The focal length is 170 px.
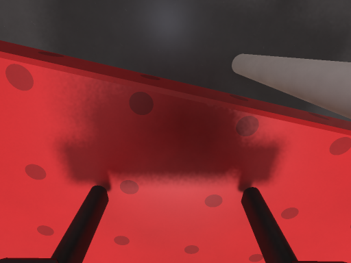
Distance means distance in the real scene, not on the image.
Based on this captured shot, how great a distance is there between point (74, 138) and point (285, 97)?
40.92 inches

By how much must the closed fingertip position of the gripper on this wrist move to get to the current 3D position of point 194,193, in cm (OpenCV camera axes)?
(1.2, 0.1, 0.9)

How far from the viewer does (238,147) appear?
86 mm

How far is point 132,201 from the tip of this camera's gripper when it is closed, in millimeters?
29

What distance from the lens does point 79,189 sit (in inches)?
3.84

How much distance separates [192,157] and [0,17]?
3.666 ft

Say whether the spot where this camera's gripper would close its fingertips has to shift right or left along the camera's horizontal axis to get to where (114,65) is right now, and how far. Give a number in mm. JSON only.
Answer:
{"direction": "left", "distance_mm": 295}

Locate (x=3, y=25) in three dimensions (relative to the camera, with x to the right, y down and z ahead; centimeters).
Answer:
(-75.2, -46.4, 74.5)

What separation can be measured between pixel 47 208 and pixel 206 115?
111 mm

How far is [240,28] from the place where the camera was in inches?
29.68

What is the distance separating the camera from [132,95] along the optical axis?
7.4cm

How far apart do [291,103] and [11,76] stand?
3.570 ft

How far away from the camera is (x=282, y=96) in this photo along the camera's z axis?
891 millimetres

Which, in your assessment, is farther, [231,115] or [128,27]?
[128,27]

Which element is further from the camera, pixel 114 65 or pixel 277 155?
pixel 114 65

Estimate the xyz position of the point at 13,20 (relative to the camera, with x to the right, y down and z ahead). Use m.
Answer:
(-0.699, -0.482, 0.736)

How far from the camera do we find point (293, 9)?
725mm

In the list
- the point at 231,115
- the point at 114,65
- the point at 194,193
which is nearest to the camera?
the point at 231,115

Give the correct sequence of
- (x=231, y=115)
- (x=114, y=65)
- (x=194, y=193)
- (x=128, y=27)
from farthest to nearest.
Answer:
(x=114, y=65), (x=128, y=27), (x=194, y=193), (x=231, y=115)

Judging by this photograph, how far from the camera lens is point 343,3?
2.351 ft

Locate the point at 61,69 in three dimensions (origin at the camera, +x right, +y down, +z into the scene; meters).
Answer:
(-0.046, -0.025, 0.070)

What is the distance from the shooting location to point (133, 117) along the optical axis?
3.08 inches

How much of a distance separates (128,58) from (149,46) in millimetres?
115

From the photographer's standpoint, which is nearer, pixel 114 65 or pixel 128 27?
pixel 128 27

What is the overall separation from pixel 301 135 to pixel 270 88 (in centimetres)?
92.3

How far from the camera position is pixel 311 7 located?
72.2 centimetres
